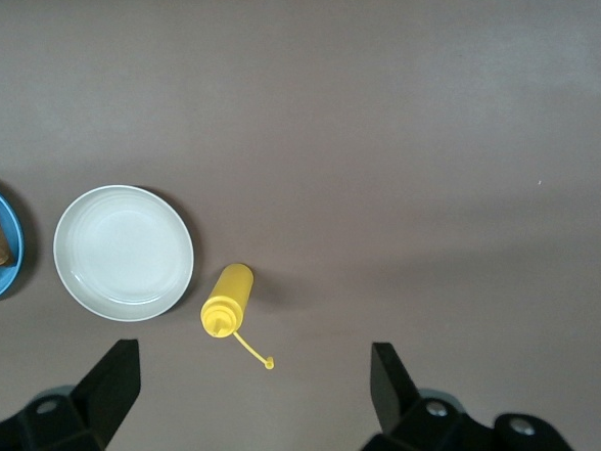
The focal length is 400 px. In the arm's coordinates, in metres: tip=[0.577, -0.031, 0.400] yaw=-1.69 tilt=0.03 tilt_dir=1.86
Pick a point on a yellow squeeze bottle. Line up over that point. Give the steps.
Yellow squeeze bottle: at (224, 308)
Going straight down, the gripper lands at: (283, 212)
Error right in the image: about -0.062 m
Error up in the image: about -0.085 m
Image right, in the arm's axes = (cos(yaw), sin(yaw)) = (cos(-1.69), sin(-1.69)) = (-0.119, -0.993)
Image up, in the arm's axes = (-sin(yaw), cos(yaw)) = (0.993, -0.119)
Move = error right * image right + error up * image up = -0.062 * (-0.119, -0.993) + (-0.085) * (0.993, -0.119) = (-0.077, 0.072) m
Goal = tip + move = (0.577, -0.031) + (-0.077, 0.072) = (0.500, 0.041) m
Length of the move = sqrt((-0.077)^2 + 0.072^2) = 0.105 m
Already lined up (within 0.02 m)? 0.105 >= 0.02, so no
